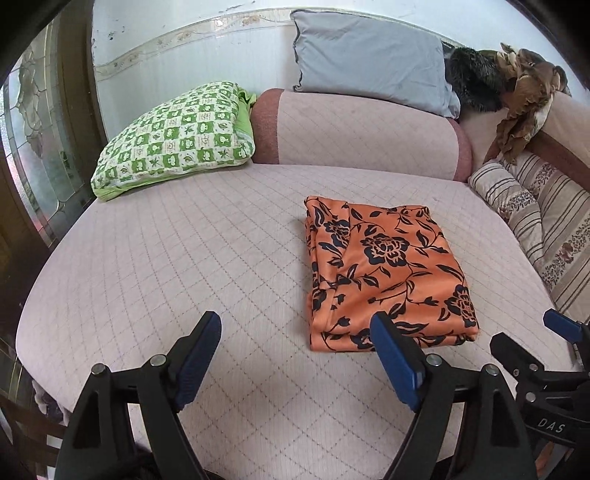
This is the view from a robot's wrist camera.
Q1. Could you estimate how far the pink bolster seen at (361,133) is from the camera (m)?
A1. 0.671 m

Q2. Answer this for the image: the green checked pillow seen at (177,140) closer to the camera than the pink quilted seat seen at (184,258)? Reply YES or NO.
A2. NO

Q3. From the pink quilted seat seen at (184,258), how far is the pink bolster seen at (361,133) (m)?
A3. 0.665 m

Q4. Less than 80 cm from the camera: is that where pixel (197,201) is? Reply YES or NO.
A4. YES

